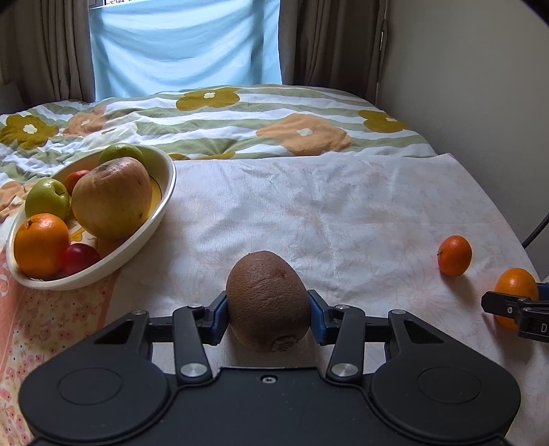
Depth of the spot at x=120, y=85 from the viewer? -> The spot at x=120, y=85 sits about 116.8 centimetres away.
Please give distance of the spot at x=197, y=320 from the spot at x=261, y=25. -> Around 159.0 centimetres, point to point.
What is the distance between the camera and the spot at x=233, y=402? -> About 5.1 centimetres from the camera.
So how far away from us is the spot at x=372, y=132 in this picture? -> Depth: 80.0 centimetres.
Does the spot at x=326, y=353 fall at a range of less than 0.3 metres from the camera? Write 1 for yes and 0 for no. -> 1
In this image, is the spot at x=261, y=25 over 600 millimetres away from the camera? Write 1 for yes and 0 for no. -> 1
